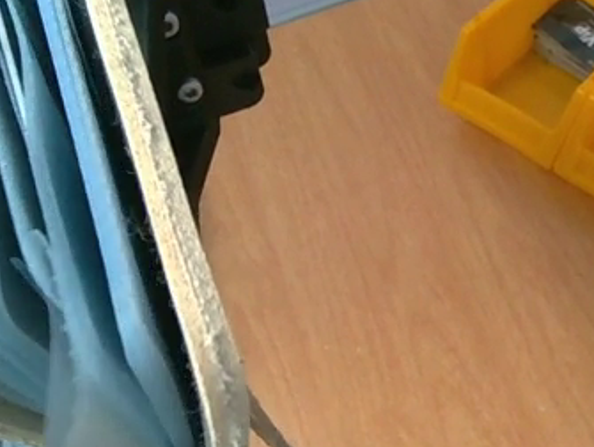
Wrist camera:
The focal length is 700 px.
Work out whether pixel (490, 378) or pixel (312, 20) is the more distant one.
Pixel (312, 20)
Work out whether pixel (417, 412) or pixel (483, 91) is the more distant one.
Pixel (483, 91)
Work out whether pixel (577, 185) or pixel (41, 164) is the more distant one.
Pixel (577, 185)
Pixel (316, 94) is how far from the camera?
658 millimetres
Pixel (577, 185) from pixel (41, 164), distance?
508 millimetres
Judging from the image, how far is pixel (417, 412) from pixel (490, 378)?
56 millimetres
